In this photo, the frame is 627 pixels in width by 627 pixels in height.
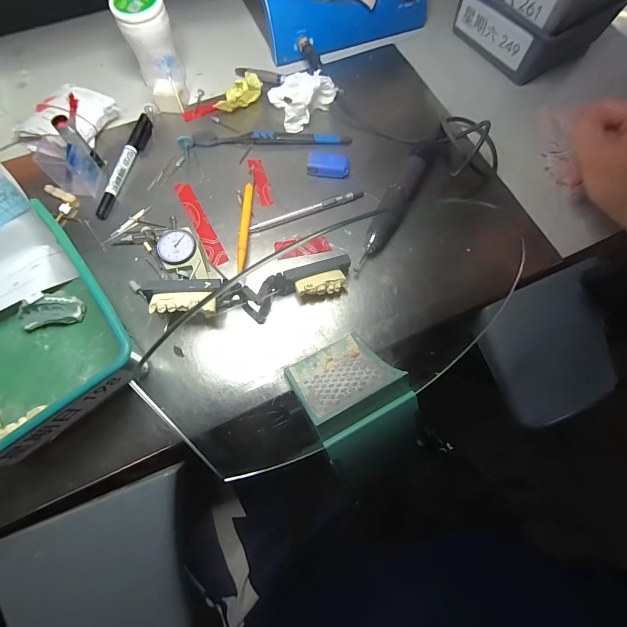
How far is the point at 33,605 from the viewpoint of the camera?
0.278m

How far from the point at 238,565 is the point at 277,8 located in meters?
0.714

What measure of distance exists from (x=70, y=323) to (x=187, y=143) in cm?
23.0

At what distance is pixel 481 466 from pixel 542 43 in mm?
494

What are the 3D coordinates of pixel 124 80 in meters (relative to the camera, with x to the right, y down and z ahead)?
(-0.243, -0.300, 0.435)

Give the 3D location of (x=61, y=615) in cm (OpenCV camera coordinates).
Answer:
(-21.2, 25.3, 28.4)

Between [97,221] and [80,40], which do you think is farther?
[80,40]

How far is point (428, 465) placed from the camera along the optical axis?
40.4 cm

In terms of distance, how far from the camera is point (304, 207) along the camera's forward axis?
1.191ft

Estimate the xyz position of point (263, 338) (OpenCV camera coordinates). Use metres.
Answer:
(-0.047, 0.024, 0.319)

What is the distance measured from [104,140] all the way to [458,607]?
63.8cm

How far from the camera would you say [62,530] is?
285mm

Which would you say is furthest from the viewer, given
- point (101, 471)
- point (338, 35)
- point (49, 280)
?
point (338, 35)

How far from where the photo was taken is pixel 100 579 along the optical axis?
11.42 inches

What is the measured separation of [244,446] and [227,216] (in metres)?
0.270

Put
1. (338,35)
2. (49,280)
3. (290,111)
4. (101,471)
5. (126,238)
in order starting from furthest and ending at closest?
1. (338,35)
2. (290,111)
3. (126,238)
4. (49,280)
5. (101,471)

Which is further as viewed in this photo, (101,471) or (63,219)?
(63,219)

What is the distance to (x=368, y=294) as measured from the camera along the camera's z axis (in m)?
0.334

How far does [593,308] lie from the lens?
0.339 m

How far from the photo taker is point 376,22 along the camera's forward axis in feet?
1.448

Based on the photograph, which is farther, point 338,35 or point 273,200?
point 338,35

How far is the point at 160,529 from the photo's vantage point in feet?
0.948

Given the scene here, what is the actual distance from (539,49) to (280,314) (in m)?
0.439
